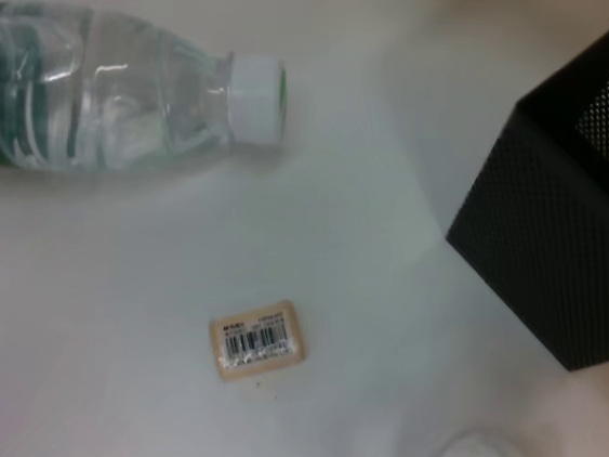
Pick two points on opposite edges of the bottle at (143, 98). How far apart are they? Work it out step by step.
True size ≈ 5.1 cm
Endpoints: (143, 21), (143, 164)
Size in pixels = 164 - 21 = 143 px
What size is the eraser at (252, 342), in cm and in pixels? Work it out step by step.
True size ≈ 3.3 cm
Endpoints: (214, 353), (299, 329)
Size in pixels = √((299 - 214)² + (353 - 329)²) = 88 px
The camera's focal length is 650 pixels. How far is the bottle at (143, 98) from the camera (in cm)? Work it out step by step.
Distance from the camera = focal length × true size / size in pixels = 650 × 5.1 / 143 = 23.2 cm
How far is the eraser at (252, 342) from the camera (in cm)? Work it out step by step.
Distance from the camera = focal length × true size / size in pixels = 650 × 3.3 / 88 = 24.4 cm
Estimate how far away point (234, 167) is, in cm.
27.1
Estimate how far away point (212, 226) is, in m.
0.27
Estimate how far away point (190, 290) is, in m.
0.26
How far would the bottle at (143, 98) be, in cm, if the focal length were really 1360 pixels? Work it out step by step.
Distance from the camera = focal length × true size / size in pixels = 1360 × 5.1 / 143 = 48.5 cm
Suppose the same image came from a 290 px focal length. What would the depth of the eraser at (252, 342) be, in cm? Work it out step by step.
Distance from the camera = focal length × true size / size in pixels = 290 × 3.3 / 88 = 10.9 cm
